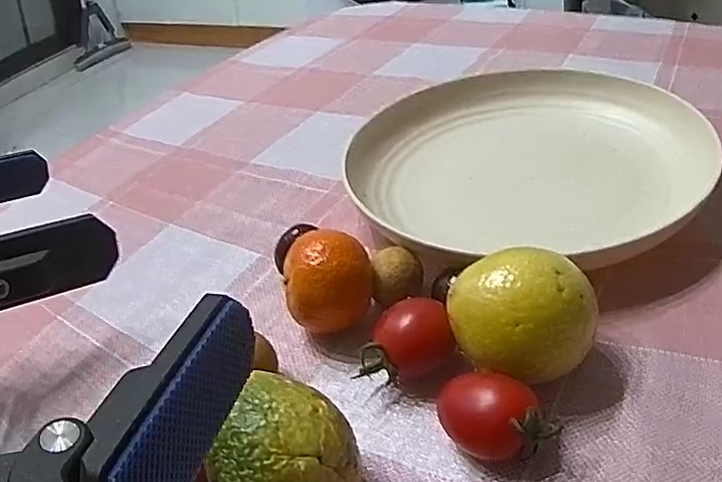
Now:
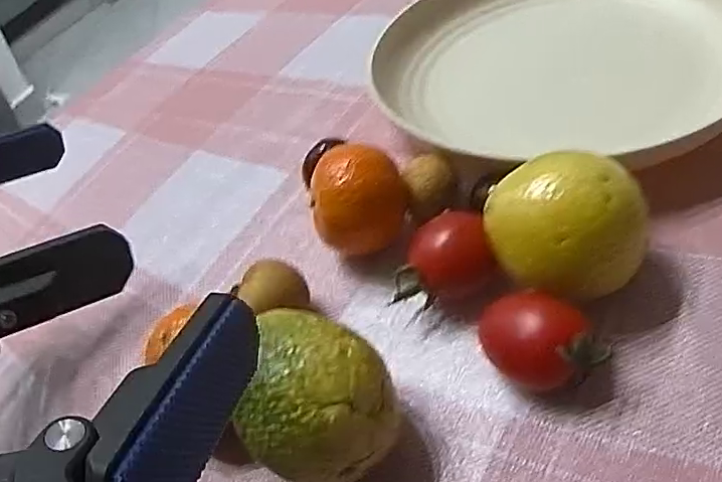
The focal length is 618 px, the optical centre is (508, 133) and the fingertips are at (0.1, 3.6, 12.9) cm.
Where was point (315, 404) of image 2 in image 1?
[287, 454]
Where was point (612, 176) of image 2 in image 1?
[566, 270]
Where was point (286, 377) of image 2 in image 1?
[261, 428]
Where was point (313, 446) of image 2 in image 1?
out of view
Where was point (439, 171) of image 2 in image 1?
[405, 262]
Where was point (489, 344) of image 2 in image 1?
[446, 417]
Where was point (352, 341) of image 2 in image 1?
[322, 402]
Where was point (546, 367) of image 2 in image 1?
[499, 439]
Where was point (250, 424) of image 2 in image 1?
[224, 469]
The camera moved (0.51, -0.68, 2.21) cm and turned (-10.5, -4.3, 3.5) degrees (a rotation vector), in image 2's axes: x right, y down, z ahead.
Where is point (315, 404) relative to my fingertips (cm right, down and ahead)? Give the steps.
Same point in image 1: (287, 454)
Lens distortion: too large to triangulate
Estimated depth ≈ 14.5 cm
Right of the camera ≈ -5.0 cm
Down from the camera ≈ 7.1 cm
From the fingertips = (right, down, depth) − fingertips = (-5.0, 7.1, 14.5) − (0.1, 3.6, 12.9) = (-5.1, 3.5, 1.6) cm
Is that point where the fingertips would close? no
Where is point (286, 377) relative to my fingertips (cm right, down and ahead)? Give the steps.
Same point in image 1: (261, 428)
Lens distortion: too large to triangulate
Estimated depth ≈ 14.6 cm
Right of the camera ≈ -5.9 cm
Down from the camera ≈ 6.4 cm
From the fingertips = (right, down, depth) − fingertips = (-5.9, 6.4, 14.6) − (0.1, 3.6, 12.9) = (-6.0, 2.8, 1.7) cm
Is that point where the fingertips would close? no
